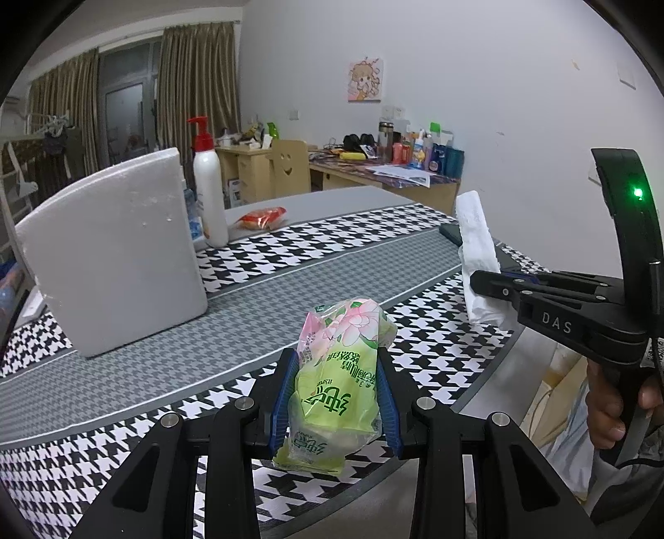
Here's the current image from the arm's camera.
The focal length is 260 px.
does the green tissue pack at (x=336, y=385) exceed 200 mm in distance from the camera
Answer in JSON.
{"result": false}
Judging from the image, how far is the green tissue pack at (x=336, y=385) from point (x=479, y=430)? Answer in millimeters. Answer in JSON.
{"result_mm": 56}
How big is the depth gap between point (x=417, y=137) and point (x=459, y=309)? Answer in millimeters. Answer in JSON.
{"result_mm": 802}
Find the distance between point (x=479, y=430) and the camera. Answer in millimeters. Answer in JSON.
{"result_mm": 66}
Which is further into the scene, point (x=190, y=343) or point (x=254, y=313)? Answer in JSON.
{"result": "point (x=254, y=313)"}
Say the depth of point (x=303, y=345). Answer in millimeters. Answer in JSON.
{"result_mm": 124}
